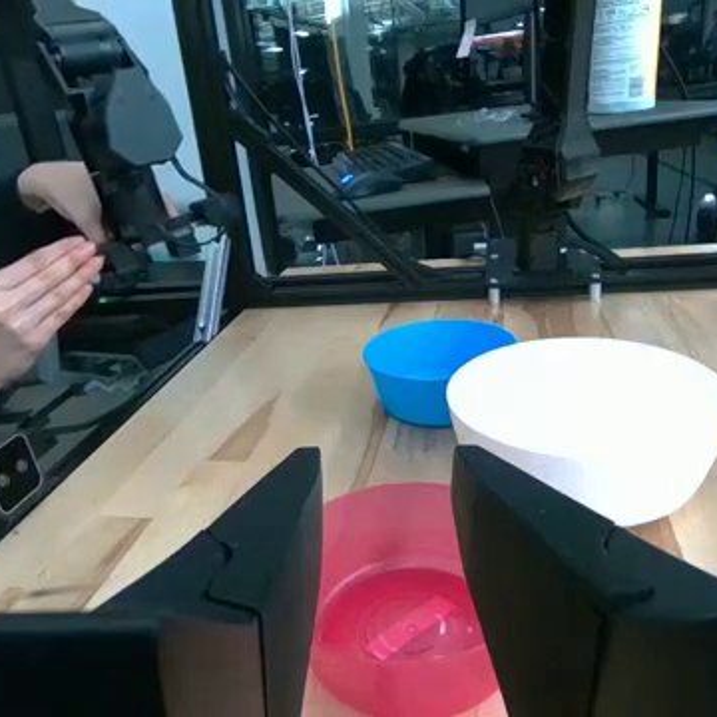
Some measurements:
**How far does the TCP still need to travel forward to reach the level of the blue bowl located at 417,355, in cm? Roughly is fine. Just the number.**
42

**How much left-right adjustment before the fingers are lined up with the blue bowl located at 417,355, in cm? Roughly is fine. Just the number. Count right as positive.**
6

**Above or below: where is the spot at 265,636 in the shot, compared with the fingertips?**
below

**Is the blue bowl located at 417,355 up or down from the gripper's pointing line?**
down

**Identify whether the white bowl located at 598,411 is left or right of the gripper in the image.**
right

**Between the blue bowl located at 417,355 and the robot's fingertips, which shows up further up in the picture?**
the blue bowl located at 417,355

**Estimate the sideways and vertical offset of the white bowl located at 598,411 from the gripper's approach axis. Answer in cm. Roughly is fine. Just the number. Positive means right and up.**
[17, -13]

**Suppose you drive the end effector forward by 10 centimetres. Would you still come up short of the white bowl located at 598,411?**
yes

